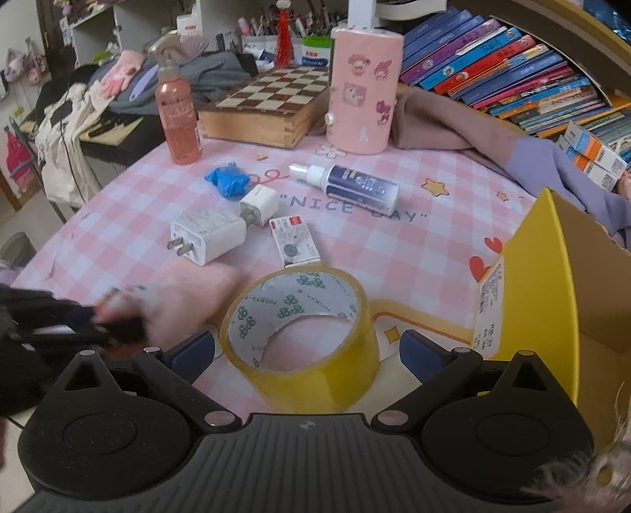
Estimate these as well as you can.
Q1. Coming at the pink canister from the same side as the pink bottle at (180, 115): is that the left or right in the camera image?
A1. Left

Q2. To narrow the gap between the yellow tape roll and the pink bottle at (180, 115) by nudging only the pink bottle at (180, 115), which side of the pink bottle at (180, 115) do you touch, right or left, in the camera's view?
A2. Left

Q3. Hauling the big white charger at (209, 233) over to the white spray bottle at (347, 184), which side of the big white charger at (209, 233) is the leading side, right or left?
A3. Right

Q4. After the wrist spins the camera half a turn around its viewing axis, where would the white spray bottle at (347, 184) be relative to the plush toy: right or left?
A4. Left

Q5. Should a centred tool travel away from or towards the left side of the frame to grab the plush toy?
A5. Towards

